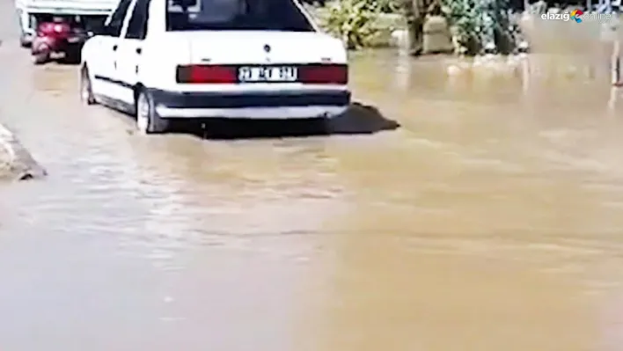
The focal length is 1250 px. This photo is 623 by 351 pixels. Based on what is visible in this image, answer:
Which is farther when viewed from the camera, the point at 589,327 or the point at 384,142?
the point at 384,142

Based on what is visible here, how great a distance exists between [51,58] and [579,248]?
1539 cm

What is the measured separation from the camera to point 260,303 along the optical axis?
608 cm

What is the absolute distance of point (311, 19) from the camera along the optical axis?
11.8 metres

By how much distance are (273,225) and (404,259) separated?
45.3 inches

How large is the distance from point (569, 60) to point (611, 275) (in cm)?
1507

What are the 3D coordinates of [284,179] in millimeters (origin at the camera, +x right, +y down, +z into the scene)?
(-202, 33, 9391)

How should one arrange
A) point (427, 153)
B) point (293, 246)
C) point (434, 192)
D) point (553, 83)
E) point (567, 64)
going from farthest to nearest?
1. point (567, 64)
2. point (553, 83)
3. point (427, 153)
4. point (434, 192)
5. point (293, 246)

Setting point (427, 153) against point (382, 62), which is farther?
point (382, 62)

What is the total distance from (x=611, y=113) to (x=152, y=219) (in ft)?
22.6

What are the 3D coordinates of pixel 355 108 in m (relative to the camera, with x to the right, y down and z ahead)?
(0.49, -0.74, 13.82)

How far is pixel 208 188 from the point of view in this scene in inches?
355

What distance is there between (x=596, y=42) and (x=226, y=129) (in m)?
15.9

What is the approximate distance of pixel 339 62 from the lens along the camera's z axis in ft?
36.5

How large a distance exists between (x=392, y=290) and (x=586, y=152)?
4.74 meters

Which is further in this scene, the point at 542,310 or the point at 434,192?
the point at 434,192

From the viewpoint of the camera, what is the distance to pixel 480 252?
7121 millimetres

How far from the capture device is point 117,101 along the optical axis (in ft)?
42.3

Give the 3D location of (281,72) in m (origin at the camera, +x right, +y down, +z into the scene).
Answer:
(-0.27, -0.90, 10.94)

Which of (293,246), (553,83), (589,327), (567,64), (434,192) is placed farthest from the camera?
(567,64)

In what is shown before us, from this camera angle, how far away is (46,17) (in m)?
22.0

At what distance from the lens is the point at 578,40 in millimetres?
27062

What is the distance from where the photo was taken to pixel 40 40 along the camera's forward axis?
20.9 metres
